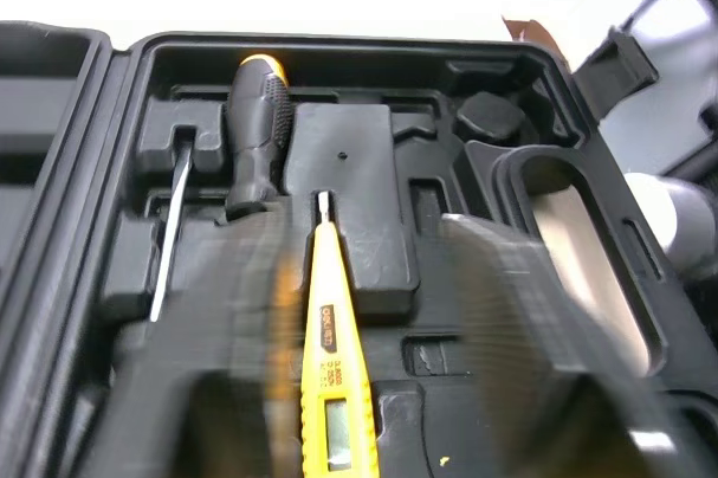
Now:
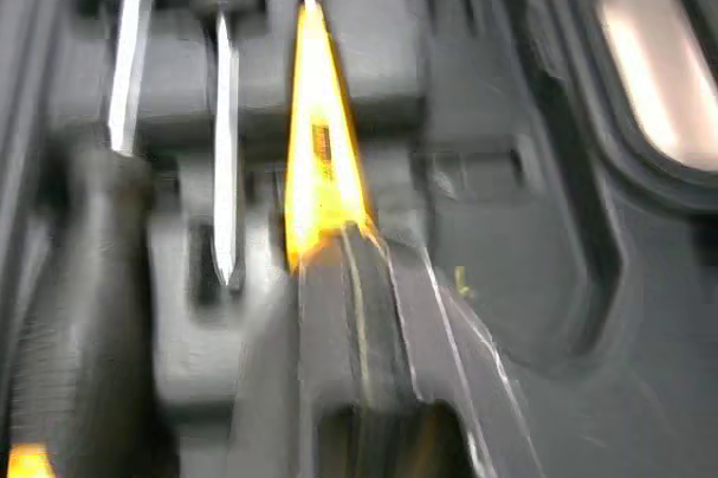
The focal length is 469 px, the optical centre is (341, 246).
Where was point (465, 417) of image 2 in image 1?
out of view
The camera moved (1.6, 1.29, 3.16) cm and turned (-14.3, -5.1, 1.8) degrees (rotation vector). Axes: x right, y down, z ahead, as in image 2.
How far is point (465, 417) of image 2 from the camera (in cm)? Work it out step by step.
In image 1: out of view, so can't triangulate
Depth ≈ 5.5 cm
